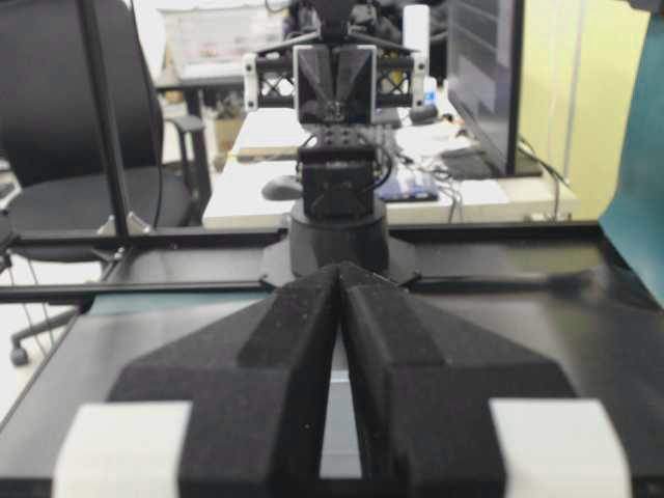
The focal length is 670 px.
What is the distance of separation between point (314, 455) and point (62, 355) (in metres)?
0.613

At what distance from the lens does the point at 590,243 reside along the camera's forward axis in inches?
35.16

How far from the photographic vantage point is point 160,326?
0.713m

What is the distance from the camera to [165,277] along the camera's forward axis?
0.824 metres

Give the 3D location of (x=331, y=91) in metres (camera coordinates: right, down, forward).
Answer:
(0.004, -0.157, 0.634)

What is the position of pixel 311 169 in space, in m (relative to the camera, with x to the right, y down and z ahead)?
(-0.017, -0.097, 0.730)

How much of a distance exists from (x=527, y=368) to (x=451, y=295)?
0.690 m

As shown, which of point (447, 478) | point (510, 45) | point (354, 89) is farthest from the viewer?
point (510, 45)

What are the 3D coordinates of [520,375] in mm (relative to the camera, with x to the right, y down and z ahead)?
(24, 14, 82)

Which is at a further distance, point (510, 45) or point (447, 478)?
point (510, 45)

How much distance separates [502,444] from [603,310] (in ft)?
2.342

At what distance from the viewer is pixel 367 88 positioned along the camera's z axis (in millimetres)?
631

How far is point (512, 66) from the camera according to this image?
3.522 ft

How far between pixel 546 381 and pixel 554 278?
75.1cm

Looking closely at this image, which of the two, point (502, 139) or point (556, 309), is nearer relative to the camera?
point (556, 309)

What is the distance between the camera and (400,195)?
3.849 feet

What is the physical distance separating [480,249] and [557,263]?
9.7 cm

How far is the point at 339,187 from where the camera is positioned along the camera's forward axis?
0.740m

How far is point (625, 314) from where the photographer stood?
727mm

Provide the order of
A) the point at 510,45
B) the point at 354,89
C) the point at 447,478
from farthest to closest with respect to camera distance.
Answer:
the point at 510,45 > the point at 354,89 > the point at 447,478

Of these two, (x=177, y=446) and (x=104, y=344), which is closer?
(x=177, y=446)

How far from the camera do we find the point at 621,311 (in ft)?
2.398

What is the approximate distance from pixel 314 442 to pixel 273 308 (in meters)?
0.025
